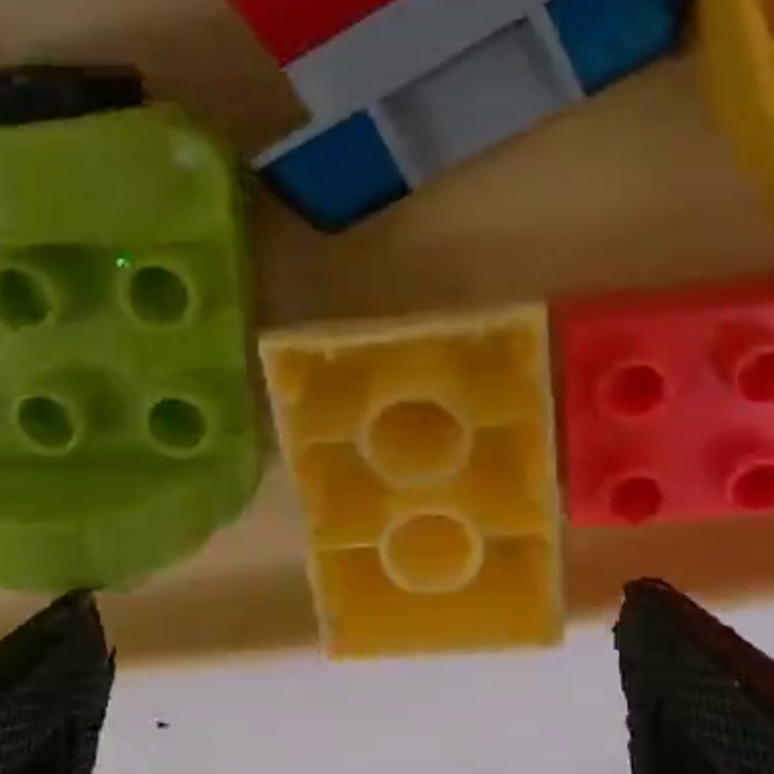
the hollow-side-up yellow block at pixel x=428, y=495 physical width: 0.031 meters
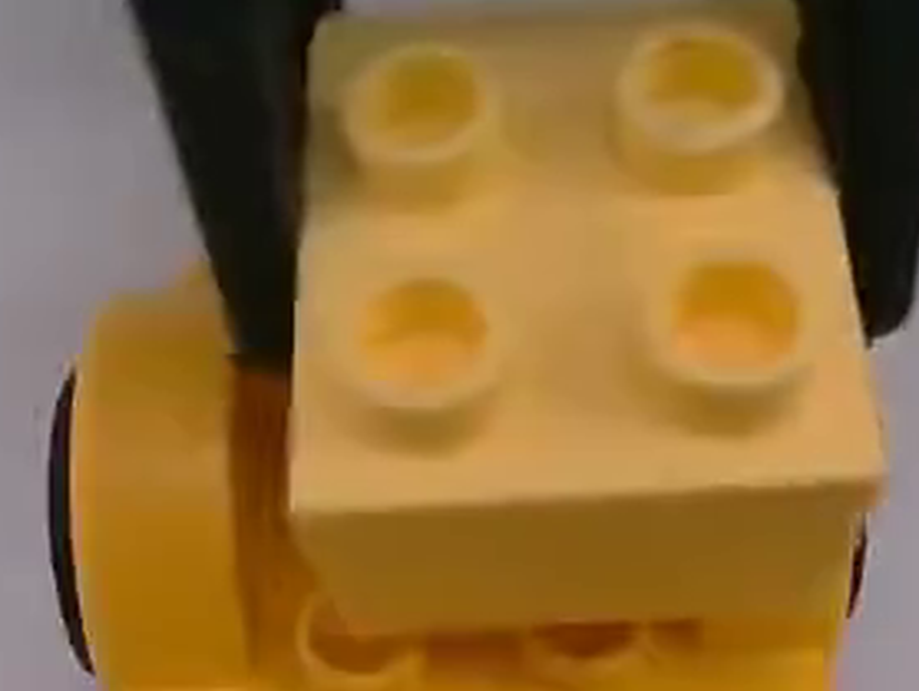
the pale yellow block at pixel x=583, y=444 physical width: 0.032 meters
